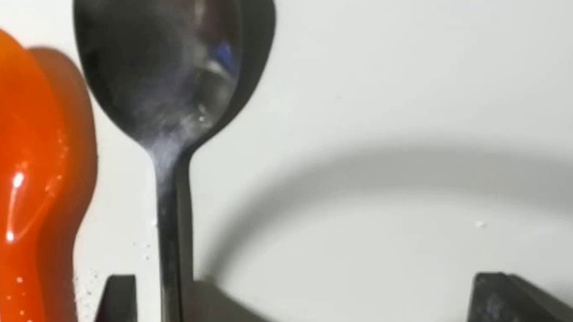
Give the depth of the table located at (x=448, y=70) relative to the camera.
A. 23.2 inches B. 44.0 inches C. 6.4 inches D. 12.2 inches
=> C
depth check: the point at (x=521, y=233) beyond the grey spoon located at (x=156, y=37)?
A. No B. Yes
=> B
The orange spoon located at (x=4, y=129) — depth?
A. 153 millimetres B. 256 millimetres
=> A
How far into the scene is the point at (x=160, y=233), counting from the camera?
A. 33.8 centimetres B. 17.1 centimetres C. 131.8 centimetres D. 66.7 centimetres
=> B
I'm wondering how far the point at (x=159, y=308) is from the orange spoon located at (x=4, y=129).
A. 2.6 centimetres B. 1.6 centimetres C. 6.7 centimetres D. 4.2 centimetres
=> C
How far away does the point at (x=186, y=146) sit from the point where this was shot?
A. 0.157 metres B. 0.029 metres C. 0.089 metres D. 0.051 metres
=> A
